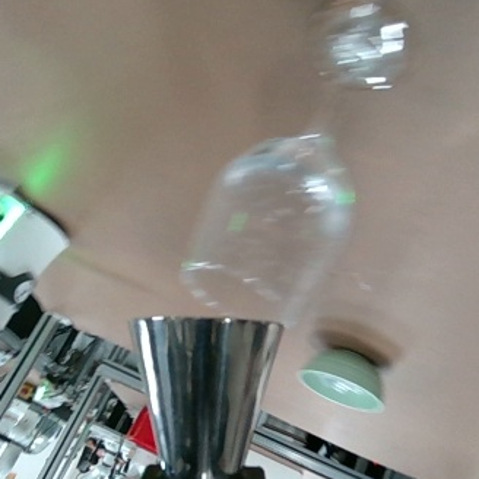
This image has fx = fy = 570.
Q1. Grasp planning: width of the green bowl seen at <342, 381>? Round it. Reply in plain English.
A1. The width across the green bowl seen at <342, 381> works out to 12cm.

